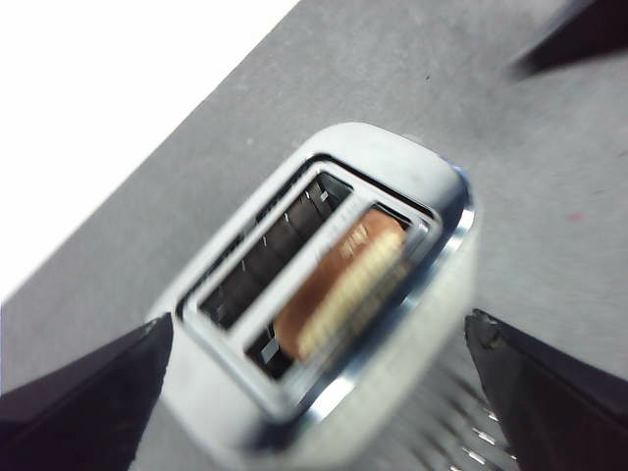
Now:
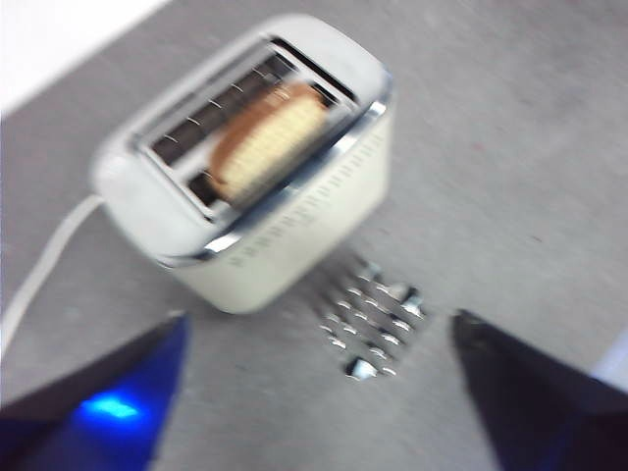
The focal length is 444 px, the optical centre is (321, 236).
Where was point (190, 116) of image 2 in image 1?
[241, 257]
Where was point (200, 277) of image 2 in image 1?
[279, 469]
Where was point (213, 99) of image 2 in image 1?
[263, 234]
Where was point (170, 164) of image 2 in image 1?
[228, 327]
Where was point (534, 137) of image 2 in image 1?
out of view
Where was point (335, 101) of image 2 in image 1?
[408, 222]
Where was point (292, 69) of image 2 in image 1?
[349, 188]
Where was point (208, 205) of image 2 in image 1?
[278, 379]
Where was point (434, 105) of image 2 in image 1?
[508, 177]
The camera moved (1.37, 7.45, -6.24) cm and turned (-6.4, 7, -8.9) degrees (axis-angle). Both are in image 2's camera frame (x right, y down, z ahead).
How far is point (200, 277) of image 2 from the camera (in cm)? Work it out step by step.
Match in image 1: (279, 469)
Lens distortion: small
Without the rotation = (279, 469) rotated by (6.4, -7, 8.9) degrees = (196, 401)
Parallax in y = 401 − 277 = 124 px
Pixels from centre = 401 − 236 = 165 px
Depth = (focal length × move down − pixels from centre × move ahead) ÷ parallax = (444 × 7.45 − 165 × (-6.24)) ÷ 124 = (3307.8 − (-1029.6)) ÷ 124 = 4337.4 ÷ 124 = 35.0 cm
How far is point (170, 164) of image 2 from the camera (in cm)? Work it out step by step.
Match in image 1: (228, 327)
Lens distortion: small
Without the rotation = (228, 327) rotated by (6.4, -7, 8.9) degrees = (162, 259)
Parallax in y = 259 − 164 = 95 px
Pixels from centre = 259 − 236 = 23 px
Depth = (focal length × move down − pixels from centre × move ahead) ÷ parallax = (444 × 7.45 − 23 × (-6.24)) ÷ 95 = (3307.8 − (-143.52)) ÷ 95 = 3451.32 ÷ 95 = 36.3 cm
